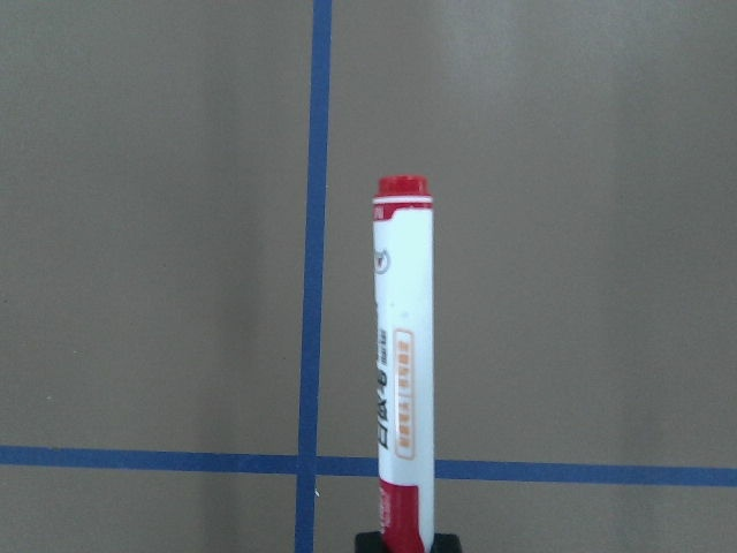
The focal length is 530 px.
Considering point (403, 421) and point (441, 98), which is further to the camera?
point (441, 98)

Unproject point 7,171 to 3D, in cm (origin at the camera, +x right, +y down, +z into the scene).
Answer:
(-19.5, -5.8, 28.8)

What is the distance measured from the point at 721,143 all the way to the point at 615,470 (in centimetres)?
18.6

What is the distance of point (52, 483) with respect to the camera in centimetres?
28.5

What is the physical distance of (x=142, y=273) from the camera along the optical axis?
28.7cm

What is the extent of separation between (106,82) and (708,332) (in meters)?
0.35

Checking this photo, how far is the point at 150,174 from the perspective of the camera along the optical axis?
28.8 cm

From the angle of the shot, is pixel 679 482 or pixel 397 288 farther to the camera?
pixel 679 482

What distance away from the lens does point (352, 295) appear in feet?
0.94

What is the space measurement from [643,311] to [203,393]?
9.46 inches

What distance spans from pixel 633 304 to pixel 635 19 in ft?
0.51

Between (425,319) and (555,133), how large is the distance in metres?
0.21

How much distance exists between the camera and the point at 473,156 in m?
0.29

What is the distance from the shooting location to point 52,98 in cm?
28.8

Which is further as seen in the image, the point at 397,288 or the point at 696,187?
the point at 696,187

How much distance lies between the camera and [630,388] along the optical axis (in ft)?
0.94

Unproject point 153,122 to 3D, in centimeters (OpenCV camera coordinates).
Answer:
(-11.6, -8.4, 28.8)

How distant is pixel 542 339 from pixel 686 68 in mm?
167

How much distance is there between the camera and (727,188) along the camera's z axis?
0.946ft

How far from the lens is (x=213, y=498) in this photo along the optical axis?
0.28m

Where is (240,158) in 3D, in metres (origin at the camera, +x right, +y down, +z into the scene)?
(-0.069, -0.065, 0.288)
